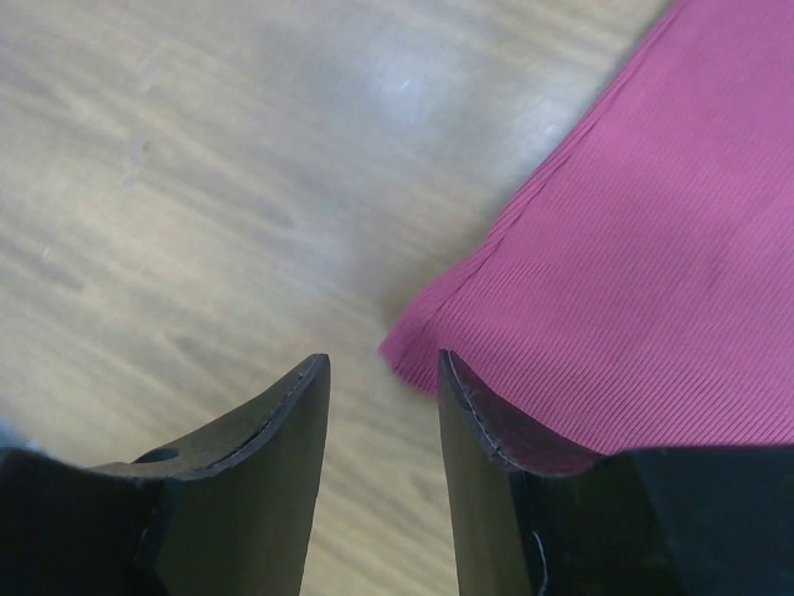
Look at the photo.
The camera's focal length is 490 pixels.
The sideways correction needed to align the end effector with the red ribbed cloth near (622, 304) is 79 millimeters to the right.
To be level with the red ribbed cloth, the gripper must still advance 21 millimeters.
